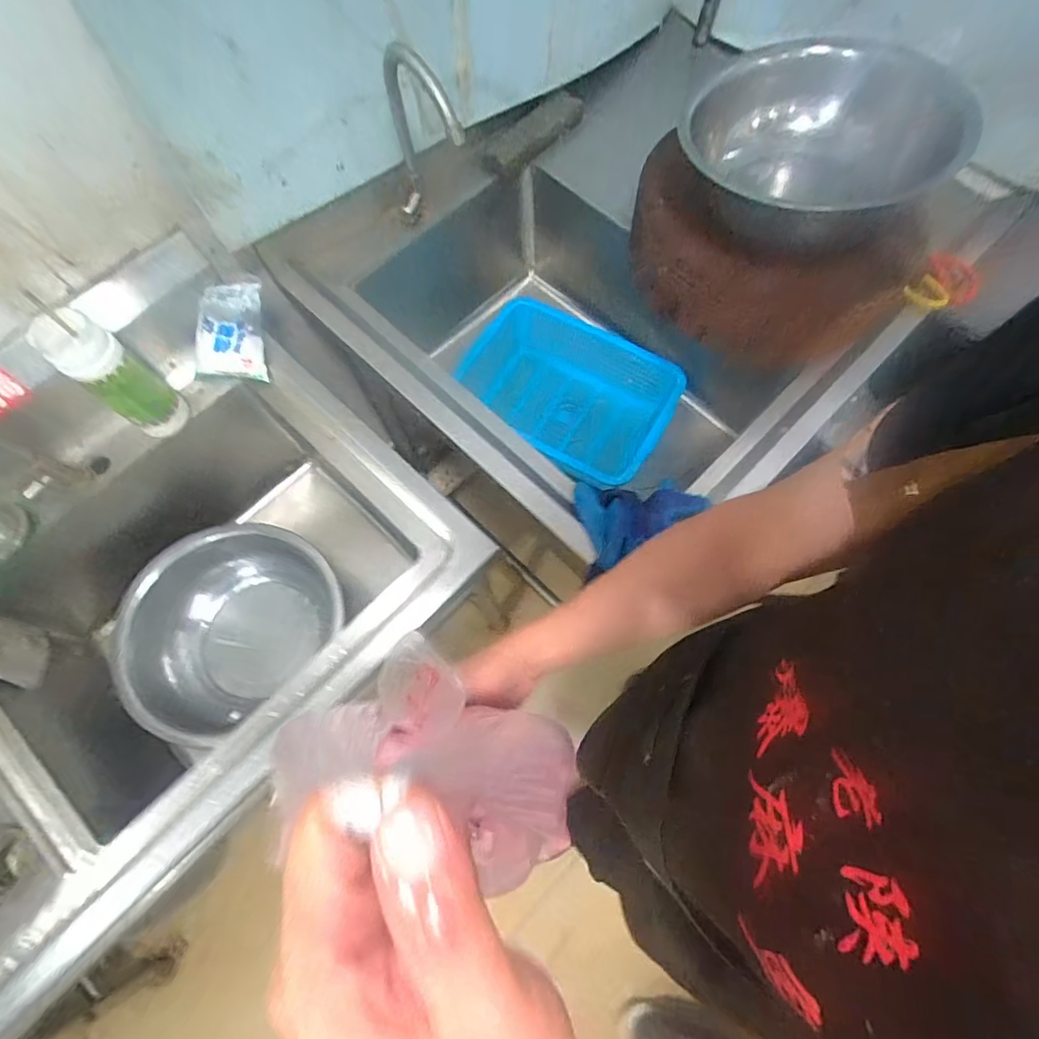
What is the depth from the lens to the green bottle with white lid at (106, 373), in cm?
67.0
